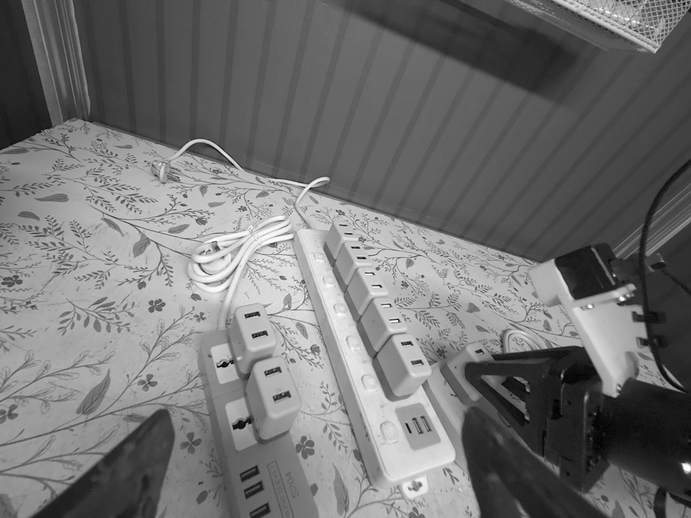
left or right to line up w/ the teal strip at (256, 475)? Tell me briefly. Left, I think.
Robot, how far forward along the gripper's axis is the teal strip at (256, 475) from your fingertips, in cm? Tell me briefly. Estimated 5.7 centimeters.
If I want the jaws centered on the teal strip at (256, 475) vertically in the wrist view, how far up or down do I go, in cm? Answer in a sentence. I'd say 12.8 centimeters down.
